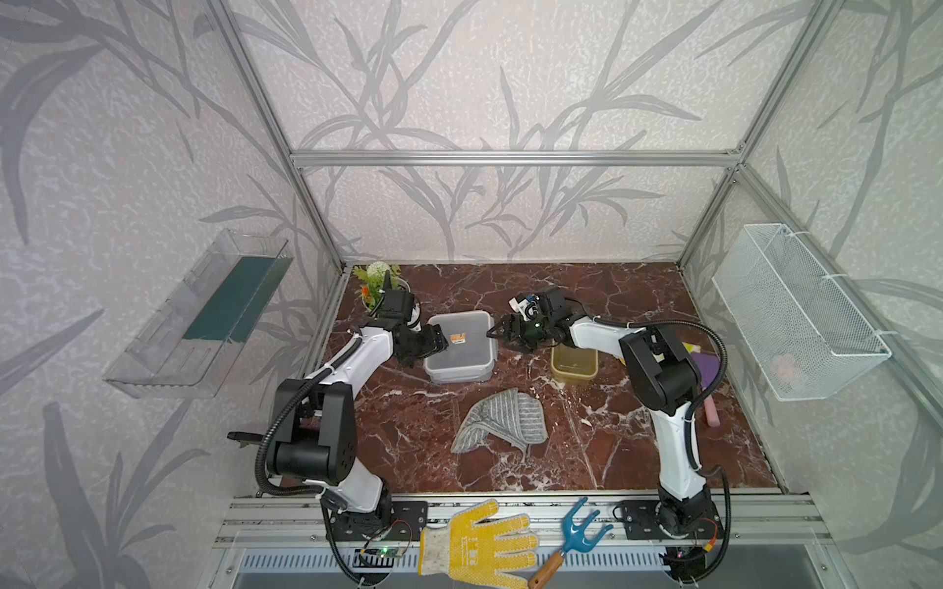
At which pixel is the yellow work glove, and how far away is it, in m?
(471, 551), 0.711 m
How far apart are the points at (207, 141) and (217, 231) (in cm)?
17.6
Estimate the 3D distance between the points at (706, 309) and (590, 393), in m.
0.53
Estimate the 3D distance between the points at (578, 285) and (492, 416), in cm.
53.0
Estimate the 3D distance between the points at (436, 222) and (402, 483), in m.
0.74
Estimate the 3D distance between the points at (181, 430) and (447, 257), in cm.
81.7
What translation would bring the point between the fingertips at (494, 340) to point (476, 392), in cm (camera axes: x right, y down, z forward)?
-4.7, 13.3, -2.4
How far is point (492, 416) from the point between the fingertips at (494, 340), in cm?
20.5
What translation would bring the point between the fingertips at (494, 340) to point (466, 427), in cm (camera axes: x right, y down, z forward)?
-6.7, 19.6, -10.0
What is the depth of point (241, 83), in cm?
80.0
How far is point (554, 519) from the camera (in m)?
0.77
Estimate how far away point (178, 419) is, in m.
0.65
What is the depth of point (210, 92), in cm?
72.3
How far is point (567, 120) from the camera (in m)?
0.91
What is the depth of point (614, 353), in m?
0.66
